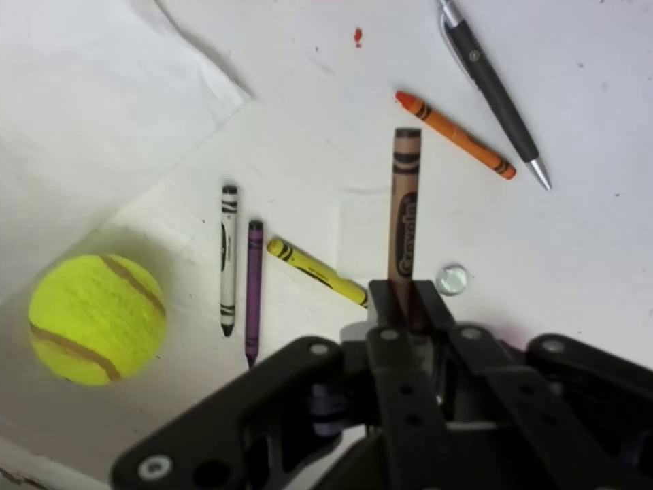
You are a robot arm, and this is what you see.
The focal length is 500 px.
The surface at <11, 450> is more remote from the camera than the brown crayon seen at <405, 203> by 14.0 centimetres.
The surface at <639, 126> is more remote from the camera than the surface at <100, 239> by 4.3 centimetres.
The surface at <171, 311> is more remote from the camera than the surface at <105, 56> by 4.5 centimetres.
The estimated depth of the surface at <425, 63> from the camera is 27.2 centimetres.
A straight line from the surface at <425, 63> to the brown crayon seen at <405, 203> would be 15.0 centimetres long.
